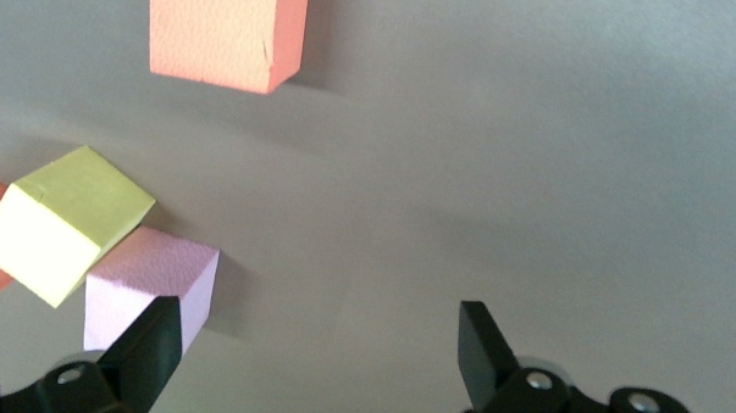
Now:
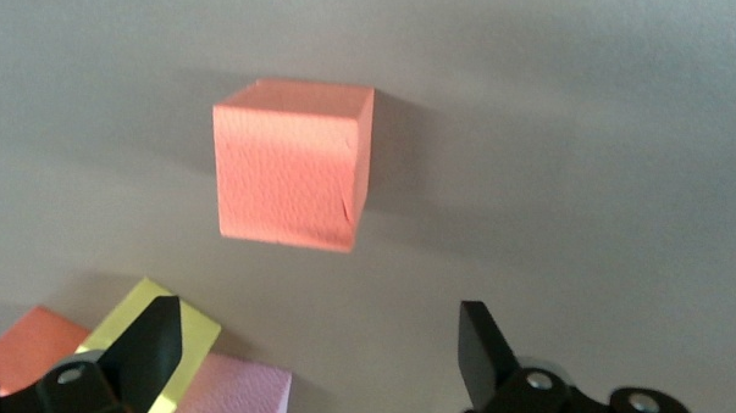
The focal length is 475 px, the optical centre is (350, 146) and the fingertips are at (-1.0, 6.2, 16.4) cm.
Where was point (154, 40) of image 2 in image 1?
out of view
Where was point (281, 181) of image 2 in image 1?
[208, 18]
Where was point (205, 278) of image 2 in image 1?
[141, 149]
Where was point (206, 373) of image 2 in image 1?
[136, 240]
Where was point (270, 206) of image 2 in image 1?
[197, 43]
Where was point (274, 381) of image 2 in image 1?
[200, 254]
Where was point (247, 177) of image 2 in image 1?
[177, 12]
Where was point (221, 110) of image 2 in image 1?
out of view
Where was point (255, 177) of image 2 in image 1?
[185, 12]
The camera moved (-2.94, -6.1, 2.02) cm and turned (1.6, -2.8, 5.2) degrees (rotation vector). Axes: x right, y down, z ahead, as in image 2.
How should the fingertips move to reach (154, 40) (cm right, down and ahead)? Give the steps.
In image 1: out of view, so can't triangulate
Depth ≈ 24.8 cm
Right of the camera = (x − centre x) × depth ÷ focal length = (154 − 350) × 24.8 ÷ 475 = -10.2 cm
Down from the camera = (y − centre y) × depth ÷ focal length = (40 − 146) × 24.8 ÷ 475 = -5.5 cm
From the fingertips = (right, down, depth) − fingertips = (-10.2, -5.5, 24.8) − (-1.0, 6.2, 16.4) = (-9.2, -11.7, 8.4) cm
Would closing now pinch that exact spot? no
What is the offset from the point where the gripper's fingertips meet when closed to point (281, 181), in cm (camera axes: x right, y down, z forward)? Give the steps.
In image 1: (208, 18)
Lens distortion: small
With the camera's turn undone = (208, 18) rotated by (-1.6, 2.8, -5.2) degrees = (224, 46)
Disparity in y = 46 − 181 = -135 px
Pixels from centre = 46 − 146 = -100 px
Depth = (focal length × move down − pixels from centre × move ahead) ÷ disparity = (475 × (-6.1) − (-100) × 2.02) ÷ (-135) = (-2897.5 − (-202)) ÷ (-135) = -2695.5 ÷ (-135) = 20.0 cm
Right of the camera = (x − centre x) × depth ÷ focal length = (281 − 350) × 20.0 ÷ 475 = -2.9 cm
Down from the camera = (y − centre y) × depth ÷ focal length = (181 − 146) × 20.0 ÷ 475 = 1.5 cm
From the fingertips = (right, down, depth) − fingertips = (-2.9, 1.5, 20.0) − (-1.0, 6.2, 16.4) = (-1.9, -4.7, 3.6) cm
Would closing now pinch that exact spot? no
